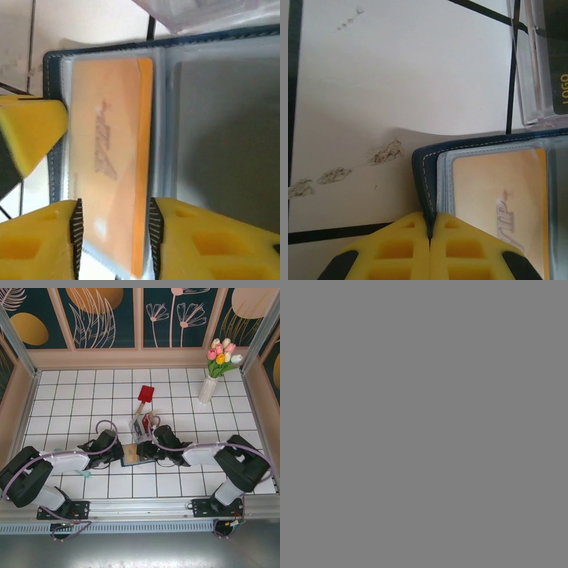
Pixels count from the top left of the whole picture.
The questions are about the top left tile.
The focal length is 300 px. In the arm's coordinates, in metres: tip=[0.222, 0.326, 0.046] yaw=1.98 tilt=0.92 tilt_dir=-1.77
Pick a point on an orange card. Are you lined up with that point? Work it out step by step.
Orange card: pixel (109, 138)
Spot straight below the gripper: (184, 190)
Offset right in the image: about -0.030 m
Offset up in the image: about 0.019 m
Image right, in the arm's axes = (cos(yaw), sin(yaw)) = (cos(1.98), sin(1.98)) = (-0.398, 0.917)
Image up, in the arm's axes = (-sin(yaw), cos(yaw)) = (-0.917, -0.398)
Move = offset right * image right + offset up * image up = -0.030 * (-0.398, 0.917) + 0.019 * (-0.917, -0.398) = (-0.005, -0.035) m
New position = tip + move = (0.222, 0.326) + (-0.005, -0.035) = (0.217, 0.291) m
Length of the move = sqrt((-0.005)^2 + (-0.035)^2) = 0.035 m
Lined up (within 0.02 m)? 0.035 >= 0.02, so no
